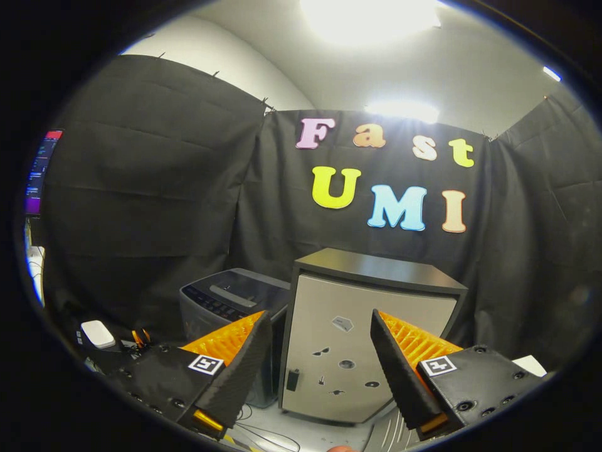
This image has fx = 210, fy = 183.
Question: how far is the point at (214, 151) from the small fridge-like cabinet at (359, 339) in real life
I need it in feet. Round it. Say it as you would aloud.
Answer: Four feet.

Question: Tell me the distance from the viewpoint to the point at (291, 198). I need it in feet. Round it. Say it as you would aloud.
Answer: Four feet.

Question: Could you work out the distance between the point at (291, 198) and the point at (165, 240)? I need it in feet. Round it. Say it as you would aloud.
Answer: Three feet.

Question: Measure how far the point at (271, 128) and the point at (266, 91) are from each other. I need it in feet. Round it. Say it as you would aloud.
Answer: Two feet.

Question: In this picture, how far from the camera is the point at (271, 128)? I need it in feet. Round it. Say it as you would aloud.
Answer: Five feet.

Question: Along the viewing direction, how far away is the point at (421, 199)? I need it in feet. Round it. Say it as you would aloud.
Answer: Four feet.

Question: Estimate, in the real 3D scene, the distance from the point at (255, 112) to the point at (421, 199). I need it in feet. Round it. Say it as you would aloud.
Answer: Five feet.

